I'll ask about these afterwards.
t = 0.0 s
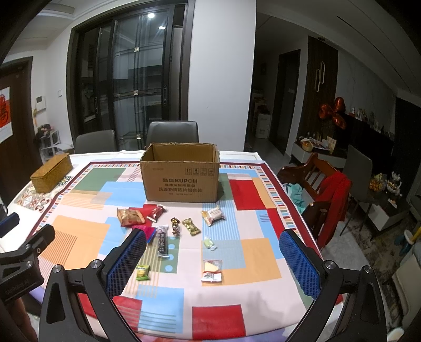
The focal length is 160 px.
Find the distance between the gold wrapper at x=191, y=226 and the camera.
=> Close to 42.2 cm.
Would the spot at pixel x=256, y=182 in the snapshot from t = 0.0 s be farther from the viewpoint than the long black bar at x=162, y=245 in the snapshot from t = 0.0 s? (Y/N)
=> Y
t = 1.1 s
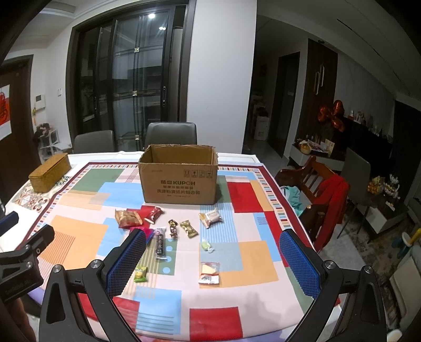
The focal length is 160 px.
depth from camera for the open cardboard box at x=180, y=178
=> Looks like 46.0 cm.
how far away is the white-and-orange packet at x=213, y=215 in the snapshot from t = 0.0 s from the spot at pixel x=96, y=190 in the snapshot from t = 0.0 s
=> It comes to 48.6 cm.
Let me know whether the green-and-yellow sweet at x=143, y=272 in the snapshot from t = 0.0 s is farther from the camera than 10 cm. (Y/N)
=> Y
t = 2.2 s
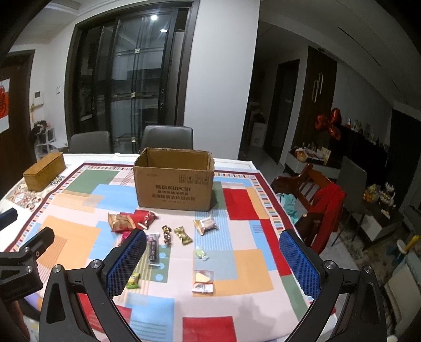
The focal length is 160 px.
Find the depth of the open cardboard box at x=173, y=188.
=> It's 45.5 cm away.
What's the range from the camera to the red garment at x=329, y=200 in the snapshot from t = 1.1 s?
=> Estimated at 63.2 cm.
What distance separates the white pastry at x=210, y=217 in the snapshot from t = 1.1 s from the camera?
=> It's 44.5 cm away.
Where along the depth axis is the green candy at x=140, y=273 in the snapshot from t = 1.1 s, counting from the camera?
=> About 28.6 cm from the camera.
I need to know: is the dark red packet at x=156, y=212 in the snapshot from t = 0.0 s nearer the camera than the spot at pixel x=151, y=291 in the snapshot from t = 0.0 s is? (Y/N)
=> N
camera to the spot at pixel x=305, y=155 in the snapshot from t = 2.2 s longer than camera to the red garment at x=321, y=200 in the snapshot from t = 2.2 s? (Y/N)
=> Y
